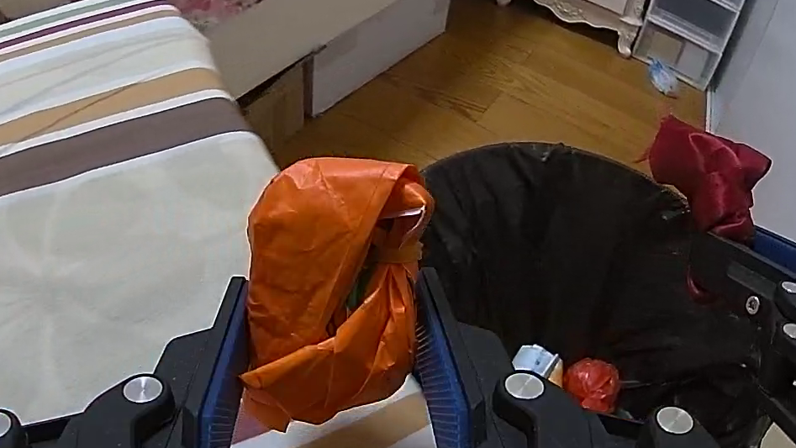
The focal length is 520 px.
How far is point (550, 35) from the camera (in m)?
1.646
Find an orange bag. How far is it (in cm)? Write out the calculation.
Pixel: (325, 271)
Edge pixels: (248, 291), (415, 299)
Span in pixels = sqrt((415 - 248)^2 + (299 - 291)^2) = 167 px
Real span ≈ 3.4 cm
Distance = focal length * real span / span in pixels = 520 * 3.4 / 167 = 10.6 cm
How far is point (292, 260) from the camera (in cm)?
10.0
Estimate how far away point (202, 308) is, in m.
0.167
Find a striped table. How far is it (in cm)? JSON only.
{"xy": [6, 187], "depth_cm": 20.0}
